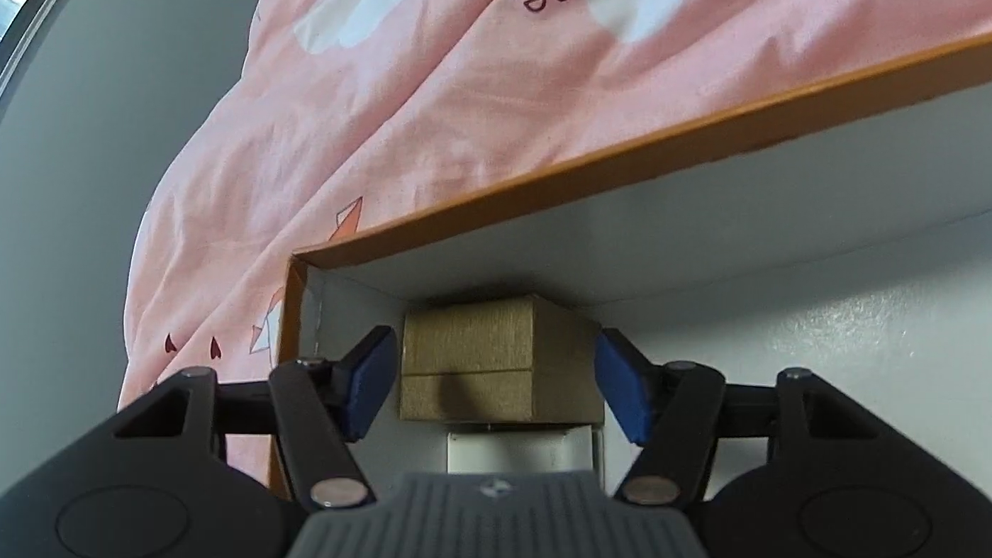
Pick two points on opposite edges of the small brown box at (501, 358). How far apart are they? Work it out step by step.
True size: about 4.1 cm
Endpoints: (501, 423), (502, 301)
Apparent size = sqrt((502 - 501)^2 + (423 - 301)^2) = 122 px
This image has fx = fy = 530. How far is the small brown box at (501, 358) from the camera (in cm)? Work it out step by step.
Depth = focal length * true size / apparent size = 530 * 4.1 / 122 = 17.8 cm
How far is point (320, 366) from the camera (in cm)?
9.8
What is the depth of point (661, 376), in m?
0.096
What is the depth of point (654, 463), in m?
0.064
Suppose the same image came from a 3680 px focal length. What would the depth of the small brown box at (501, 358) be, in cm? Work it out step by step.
Depth = focal length * true size / apparent size = 3680 * 4.1 / 122 = 123.7 cm
